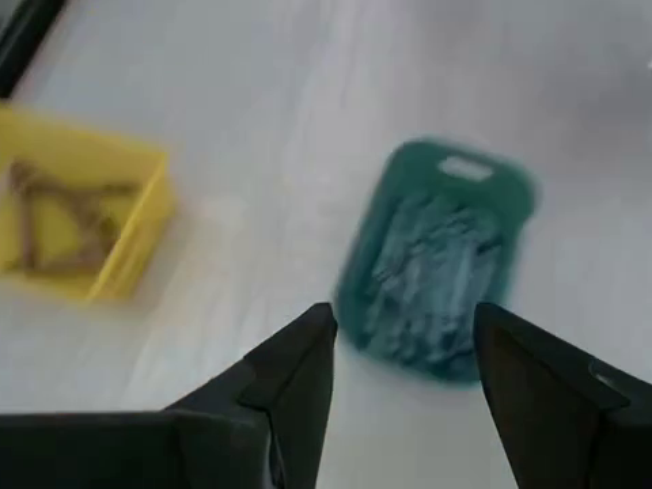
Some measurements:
**Question:** How far am I from the teal plastic basket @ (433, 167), measured at the fingertips? No need to be exact.
**Answer:** 0.22 metres.

